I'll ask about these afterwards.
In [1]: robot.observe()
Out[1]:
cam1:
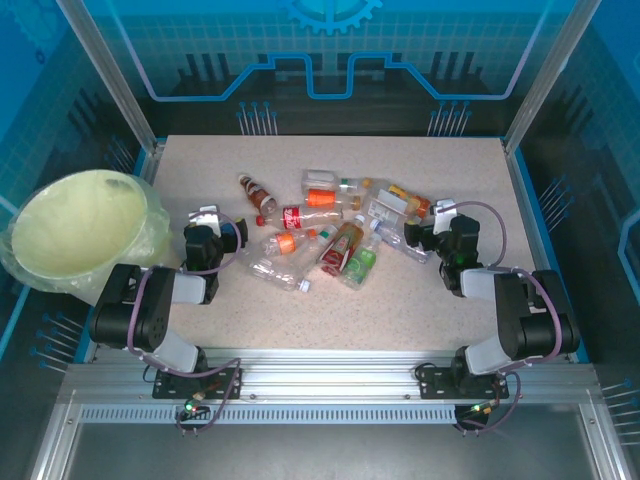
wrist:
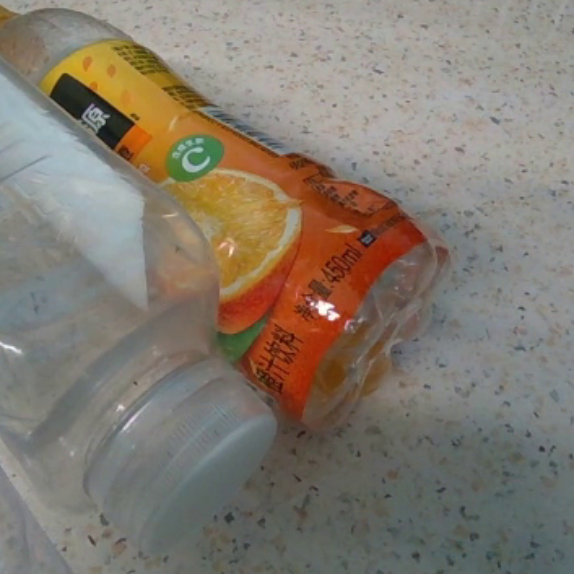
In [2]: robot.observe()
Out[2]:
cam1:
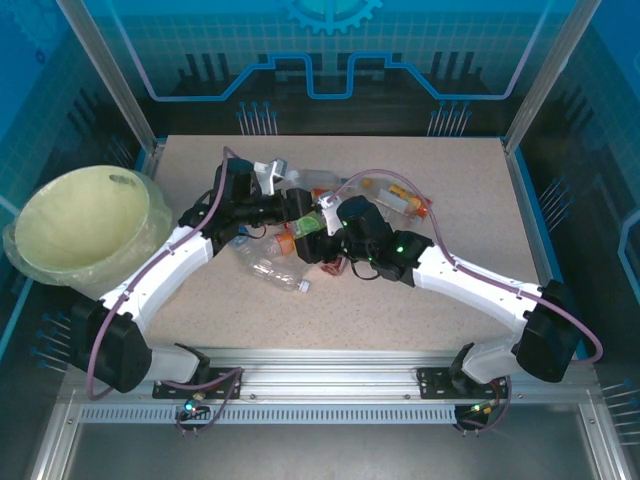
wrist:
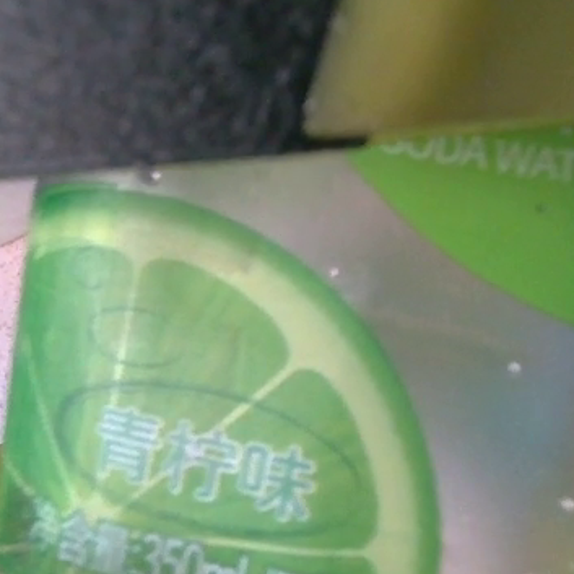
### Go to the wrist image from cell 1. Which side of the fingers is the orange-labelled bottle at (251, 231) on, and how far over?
About 6 mm to the left, I think.

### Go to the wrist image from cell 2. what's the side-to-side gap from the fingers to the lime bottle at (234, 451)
Best guess: 4 mm to the left.

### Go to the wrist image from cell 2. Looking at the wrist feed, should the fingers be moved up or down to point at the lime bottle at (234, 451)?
Head up to aim at the lime bottle at (234, 451).

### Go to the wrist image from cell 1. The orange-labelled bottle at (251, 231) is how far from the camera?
I'd say 151 mm.

